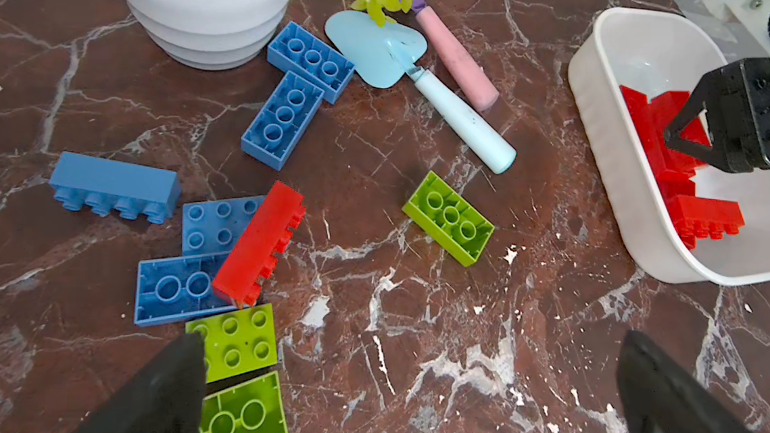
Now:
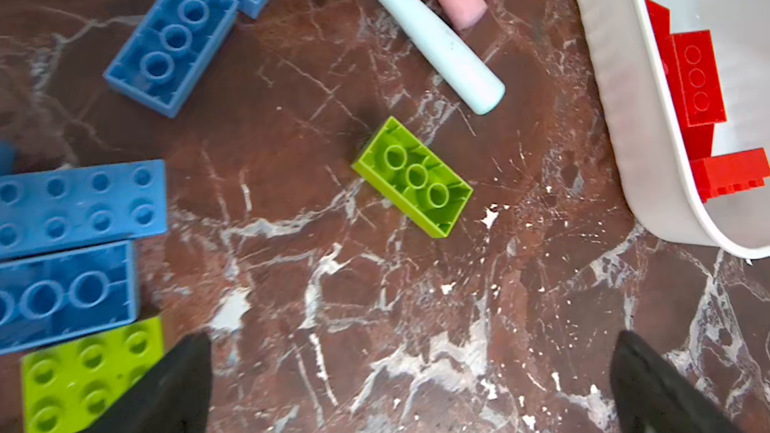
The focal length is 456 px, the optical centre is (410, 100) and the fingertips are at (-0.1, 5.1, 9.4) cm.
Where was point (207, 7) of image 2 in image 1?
[304, 95]
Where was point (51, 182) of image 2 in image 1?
[220, 206]
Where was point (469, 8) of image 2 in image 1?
[486, 95]
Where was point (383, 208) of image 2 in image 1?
[426, 243]
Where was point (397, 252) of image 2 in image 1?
[438, 277]
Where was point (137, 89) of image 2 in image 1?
[261, 148]
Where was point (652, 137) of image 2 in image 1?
[636, 189]
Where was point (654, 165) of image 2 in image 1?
[640, 209]
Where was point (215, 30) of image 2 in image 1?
[309, 110]
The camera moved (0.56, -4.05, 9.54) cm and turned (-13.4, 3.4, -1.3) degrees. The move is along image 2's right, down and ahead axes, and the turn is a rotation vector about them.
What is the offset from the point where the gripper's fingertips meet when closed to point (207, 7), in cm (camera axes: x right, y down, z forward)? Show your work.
Match in image 1: (304, 95)
Lens distortion: small
Corrected for the turn = (304, 95) rotated by (13.4, -3.4, 1.3) degrees = (272, -18)
Parallax in x = 272 - 207 = 65 px
Pixels from centre = 272 - 410 = -138 px
Depth = (focal length · move right - pixels from centre · move ahead) / parallax = (456 · 0.56 - (-138) · 9.54) / 65 = (255.36 - (-1316.52)) / 65 = 1571.88 / 65 = 24.2 cm
Right of the camera ≈ -10.9 cm
Down from the camera ≈ -4.7 cm
From the fingertips = (right, down, depth) - fingertips = (-10.9, -4.7, 24.2) - (-0.1, 5.1, 9.4) = (-10.8, -9.8, 14.8) cm
Between the fingers? no
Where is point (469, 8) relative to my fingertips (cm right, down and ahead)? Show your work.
Match in image 1: (486, 95)
Lens distortion: small, but non-square pixels can throw off triangulation
Depth by eye ≈ 29.9 cm
Right of the camera ≈ 3.9 cm
Down from the camera ≈ -5.7 cm
From the fingertips = (right, down, depth) - fingertips = (3.9, -5.7, 29.9) - (-0.1, 5.1, 9.4) = (4.0, -10.8, 20.5) cm
Between the fingers? no
